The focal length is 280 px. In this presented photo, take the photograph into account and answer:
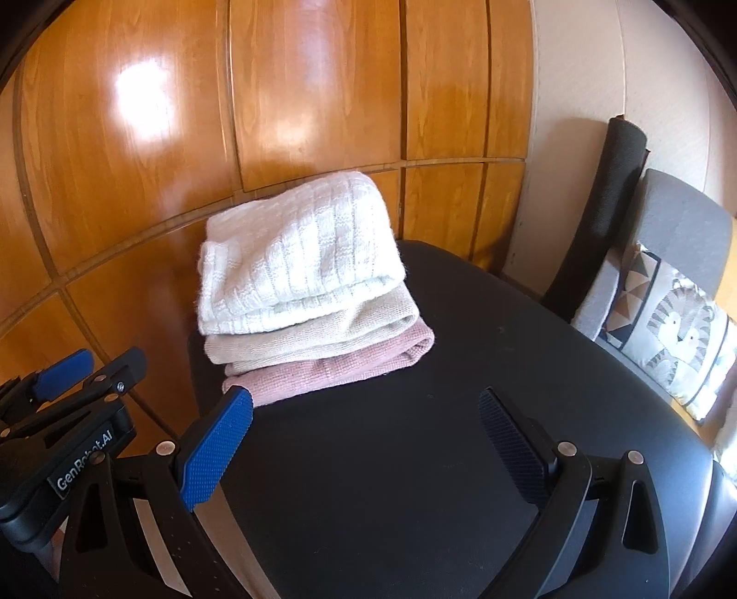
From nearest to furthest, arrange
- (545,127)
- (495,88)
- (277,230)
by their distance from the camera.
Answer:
(277,230) → (495,88) → (545,127)

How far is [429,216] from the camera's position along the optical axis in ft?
2.44

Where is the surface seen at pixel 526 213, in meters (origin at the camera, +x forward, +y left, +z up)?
(1.065, -0.727, 0.422)

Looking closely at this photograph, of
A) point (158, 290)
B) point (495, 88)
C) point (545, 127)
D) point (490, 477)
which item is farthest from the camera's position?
point (545, 127)

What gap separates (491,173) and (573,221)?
43.3 cm

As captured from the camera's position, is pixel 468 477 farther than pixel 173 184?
No

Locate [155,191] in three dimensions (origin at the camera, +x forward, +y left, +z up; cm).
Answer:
(32.4, 32.0, 17.9)

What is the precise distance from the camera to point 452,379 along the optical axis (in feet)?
1.08

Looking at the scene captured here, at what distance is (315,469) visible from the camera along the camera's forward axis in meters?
0.25

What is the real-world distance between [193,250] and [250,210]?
13.3cm

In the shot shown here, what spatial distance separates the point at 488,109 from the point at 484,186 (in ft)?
0.90

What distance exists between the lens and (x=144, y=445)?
61.8cm

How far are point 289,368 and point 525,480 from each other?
282mm

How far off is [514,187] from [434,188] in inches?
21.33

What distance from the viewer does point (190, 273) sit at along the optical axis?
43.0 centimetres

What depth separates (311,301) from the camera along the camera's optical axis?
1.007 ft

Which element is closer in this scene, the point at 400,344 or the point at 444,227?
the point at 400,344

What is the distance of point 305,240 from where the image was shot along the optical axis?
0.31 meters

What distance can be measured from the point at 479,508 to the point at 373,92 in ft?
2.24

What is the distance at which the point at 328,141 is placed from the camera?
0.46 m

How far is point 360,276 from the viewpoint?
0.990 feet

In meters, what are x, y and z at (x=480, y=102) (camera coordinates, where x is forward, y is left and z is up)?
(0.630, -0.350, 0.615)
